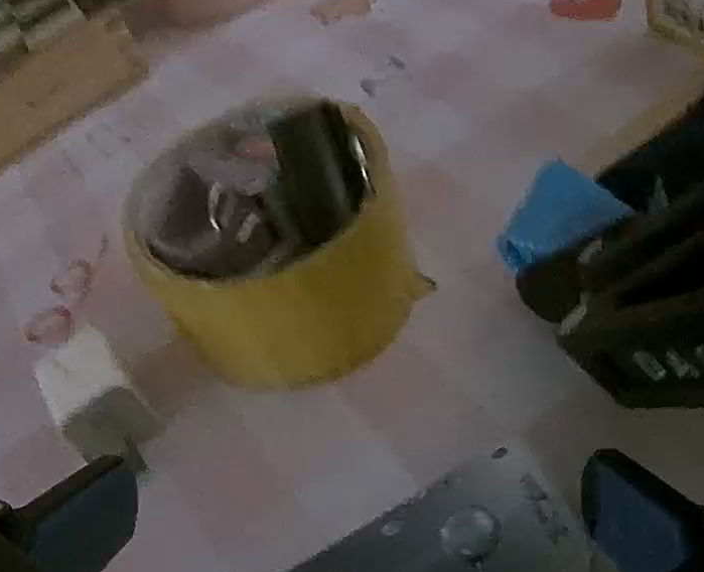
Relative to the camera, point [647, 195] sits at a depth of 18.5 cm.
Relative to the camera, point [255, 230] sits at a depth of 20.6 cm.
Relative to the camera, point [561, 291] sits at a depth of 17.3 cm.
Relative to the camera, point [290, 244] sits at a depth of 20.7 cm.
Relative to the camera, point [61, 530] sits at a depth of 10.7 cm.
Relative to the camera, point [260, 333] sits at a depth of 20.2 cm.
